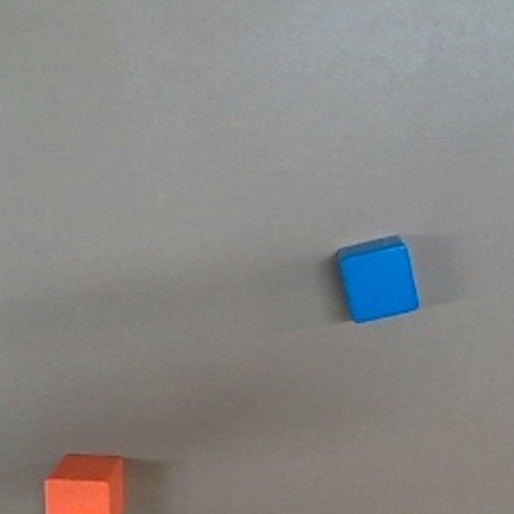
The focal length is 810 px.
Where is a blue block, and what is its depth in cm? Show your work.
Position in the image: (374, 266)
Edges: (370, 243), (387, 316)
Span in the image = √((387 - 370)² + (316 - 243)²) = 75 px
Physical span ≈ 5.4 cm
Distance from the camera = focal length × physical span / span in the image = 810 × 5.4 / 75 = 58.3 cm
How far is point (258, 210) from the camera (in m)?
0.610
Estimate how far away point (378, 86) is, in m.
0.587
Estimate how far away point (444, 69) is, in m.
0.584
